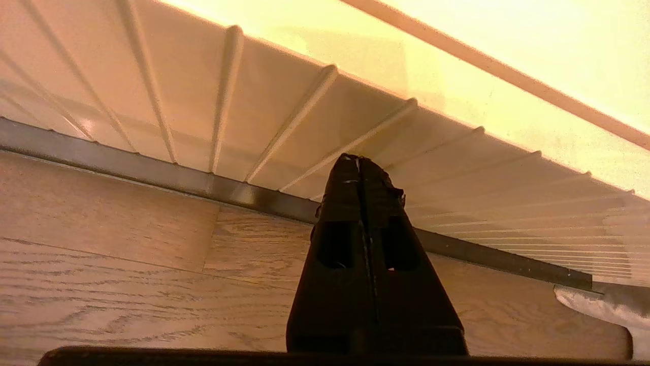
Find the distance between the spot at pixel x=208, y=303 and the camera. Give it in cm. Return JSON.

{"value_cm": 43.8}

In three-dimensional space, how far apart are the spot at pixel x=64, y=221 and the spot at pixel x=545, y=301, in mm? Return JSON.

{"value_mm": 839}

